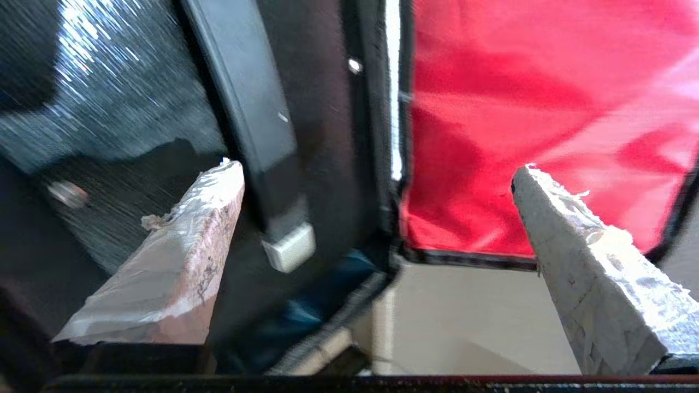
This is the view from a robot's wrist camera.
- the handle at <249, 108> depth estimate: 6in
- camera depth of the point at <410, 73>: 9in
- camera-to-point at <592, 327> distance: 3in
